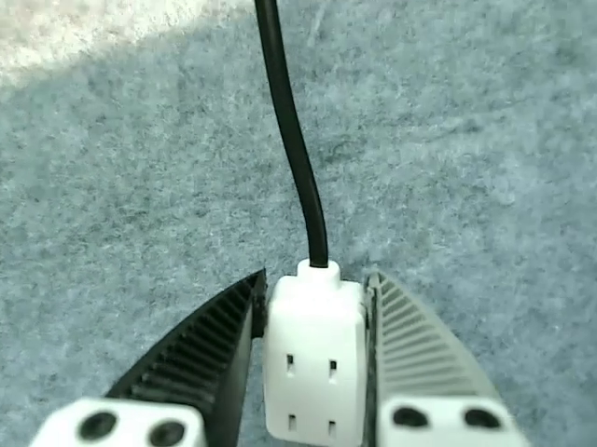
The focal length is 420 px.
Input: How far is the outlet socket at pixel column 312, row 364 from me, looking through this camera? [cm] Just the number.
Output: 11.7
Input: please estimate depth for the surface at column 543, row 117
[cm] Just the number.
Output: 13.2
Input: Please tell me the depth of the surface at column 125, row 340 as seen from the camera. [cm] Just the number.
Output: 14.8
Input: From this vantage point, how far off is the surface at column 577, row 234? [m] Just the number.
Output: 0.139
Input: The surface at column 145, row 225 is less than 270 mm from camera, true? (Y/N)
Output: Y
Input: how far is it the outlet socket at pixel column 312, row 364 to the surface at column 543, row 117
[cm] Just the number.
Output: 10.4
